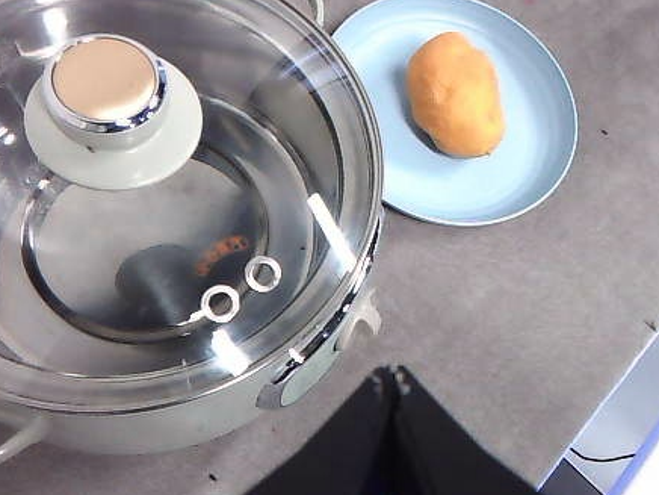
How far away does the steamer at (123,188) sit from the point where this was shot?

29.6 centimetres.

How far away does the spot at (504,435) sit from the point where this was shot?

44.0 centimetres.

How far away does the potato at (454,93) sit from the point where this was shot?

46.5 centimetres.

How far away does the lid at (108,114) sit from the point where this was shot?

27.8 centimetres.

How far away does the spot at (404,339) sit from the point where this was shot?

45.7 centimetres.

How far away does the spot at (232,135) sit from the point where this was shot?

43.1 centimetres.

